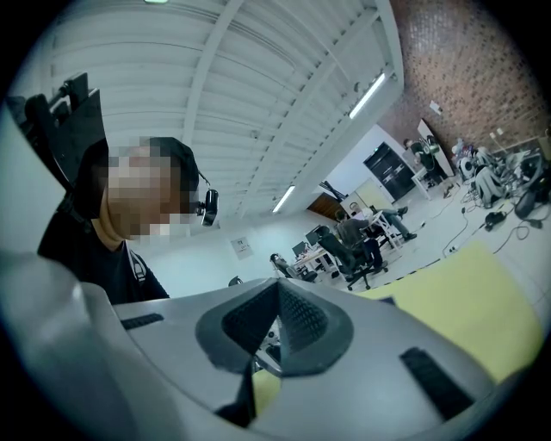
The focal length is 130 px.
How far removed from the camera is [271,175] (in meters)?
3.28

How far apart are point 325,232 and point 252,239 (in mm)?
2574

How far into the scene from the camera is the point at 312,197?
526.3 cm

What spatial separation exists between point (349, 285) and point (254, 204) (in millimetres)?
3373

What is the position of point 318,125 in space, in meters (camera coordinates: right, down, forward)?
(0.939, -2.025, 2.475)

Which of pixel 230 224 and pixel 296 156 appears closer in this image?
pixel 296 156

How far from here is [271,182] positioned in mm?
3548

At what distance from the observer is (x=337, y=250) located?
1745 millimetres

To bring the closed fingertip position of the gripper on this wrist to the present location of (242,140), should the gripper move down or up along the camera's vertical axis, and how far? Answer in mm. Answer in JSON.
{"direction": "up", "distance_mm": 1335}

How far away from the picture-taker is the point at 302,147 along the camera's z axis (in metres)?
2.92

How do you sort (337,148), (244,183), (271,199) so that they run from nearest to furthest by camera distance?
(244,183), (337,148), (271,199)

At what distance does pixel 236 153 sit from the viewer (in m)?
2.16

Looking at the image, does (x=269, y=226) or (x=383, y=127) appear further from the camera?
(x=383, y=127)

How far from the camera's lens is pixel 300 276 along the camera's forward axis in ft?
7.71

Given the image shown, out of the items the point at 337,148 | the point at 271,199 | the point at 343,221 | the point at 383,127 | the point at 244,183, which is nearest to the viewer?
the point at 343,221

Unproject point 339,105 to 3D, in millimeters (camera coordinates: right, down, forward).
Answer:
(1365, -2406, 2148)

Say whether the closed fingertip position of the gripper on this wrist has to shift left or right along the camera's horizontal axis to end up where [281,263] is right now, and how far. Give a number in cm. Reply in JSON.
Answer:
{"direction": "right", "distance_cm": 11.3}

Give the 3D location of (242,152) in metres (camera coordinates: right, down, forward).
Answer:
(-0.627, -1.178, 2.198)

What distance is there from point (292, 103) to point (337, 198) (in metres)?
5.03

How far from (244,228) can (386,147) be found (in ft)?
29.64

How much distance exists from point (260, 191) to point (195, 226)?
212.4 centimetres

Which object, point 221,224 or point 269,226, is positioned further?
point 269,226

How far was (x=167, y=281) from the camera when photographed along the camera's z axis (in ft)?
7.62

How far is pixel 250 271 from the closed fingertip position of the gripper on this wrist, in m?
3.62

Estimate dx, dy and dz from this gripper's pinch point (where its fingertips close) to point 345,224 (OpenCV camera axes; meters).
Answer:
(1.086, 0.072, 1.788)

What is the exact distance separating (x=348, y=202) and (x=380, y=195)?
4.754 feet

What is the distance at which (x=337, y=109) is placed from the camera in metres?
2.24
